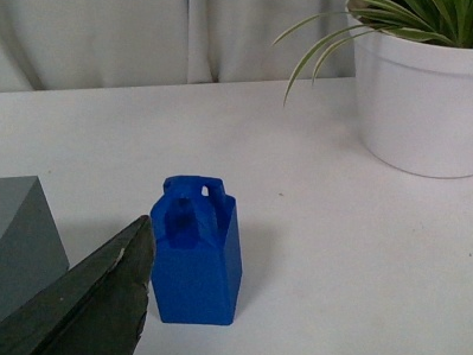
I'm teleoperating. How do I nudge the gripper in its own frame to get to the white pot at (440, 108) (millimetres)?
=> 99 millimetres to the right, 107 millimetres down and 249 millimetres forward
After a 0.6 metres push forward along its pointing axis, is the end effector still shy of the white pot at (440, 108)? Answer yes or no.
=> no
